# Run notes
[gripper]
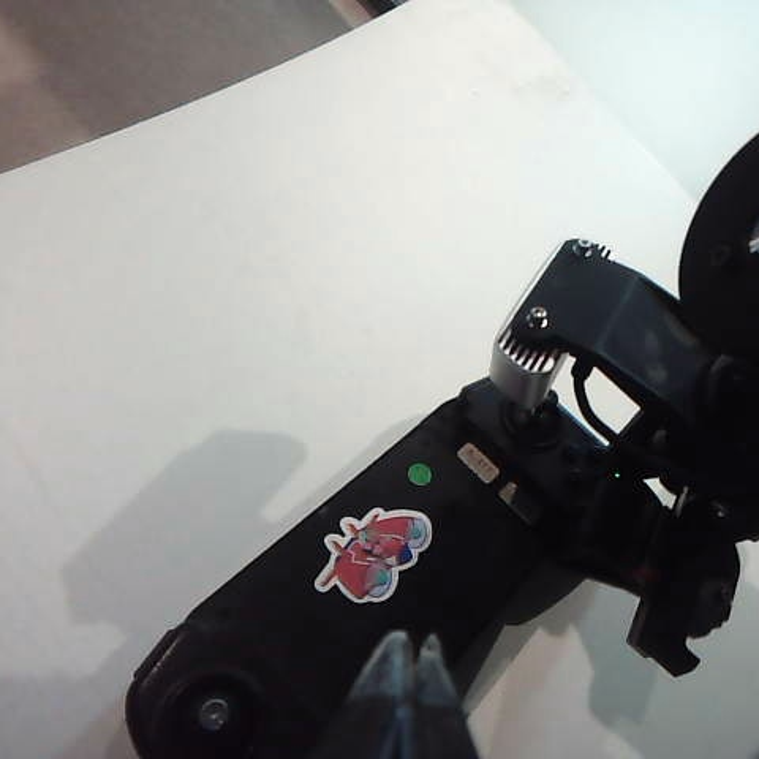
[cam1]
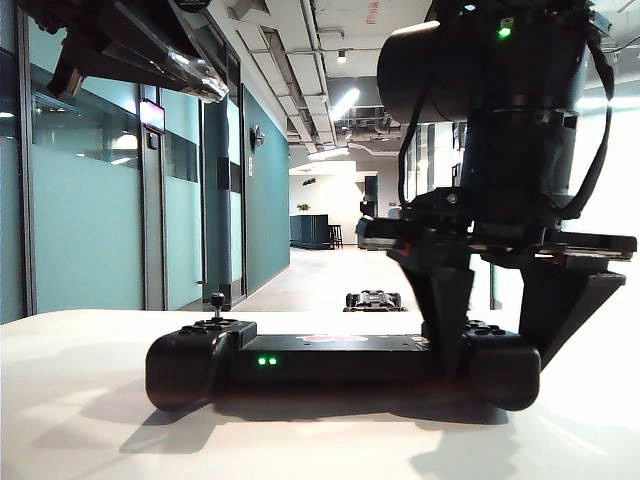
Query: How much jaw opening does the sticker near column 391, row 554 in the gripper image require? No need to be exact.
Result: 37 millimetres
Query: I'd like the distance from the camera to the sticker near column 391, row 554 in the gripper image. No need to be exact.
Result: 283 millimetres
